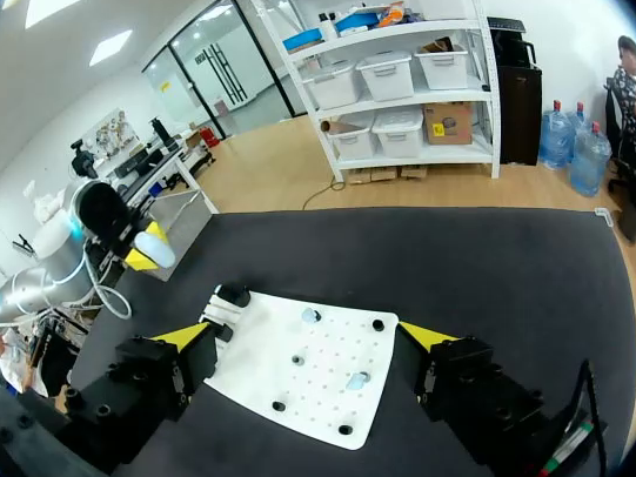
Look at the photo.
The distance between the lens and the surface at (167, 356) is 6.2 cm.
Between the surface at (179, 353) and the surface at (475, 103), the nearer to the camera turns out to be the surface at (179, 353).
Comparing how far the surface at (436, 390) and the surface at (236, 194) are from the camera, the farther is the surface at (236, 194).
